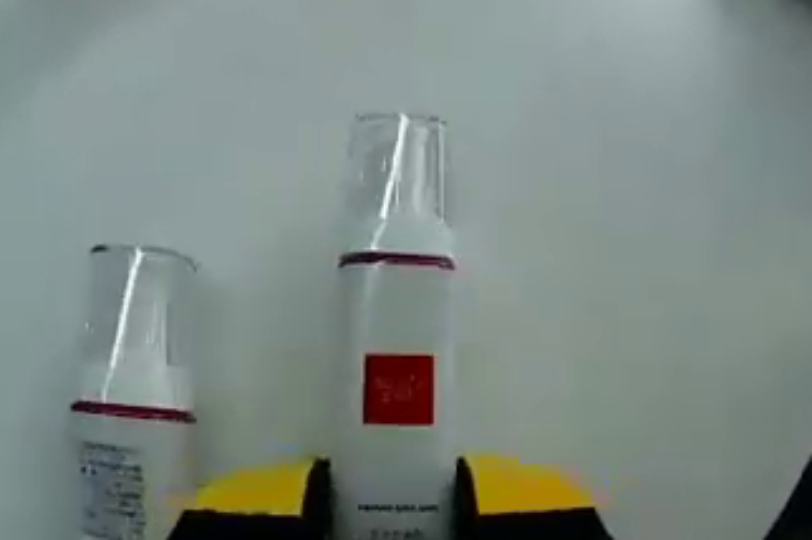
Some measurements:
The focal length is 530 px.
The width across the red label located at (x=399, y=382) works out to 1.4 centimeters.
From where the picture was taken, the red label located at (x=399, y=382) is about 10.5 centimeters away.
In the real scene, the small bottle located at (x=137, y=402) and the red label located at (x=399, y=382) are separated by 5.9 centimeters, point to point.
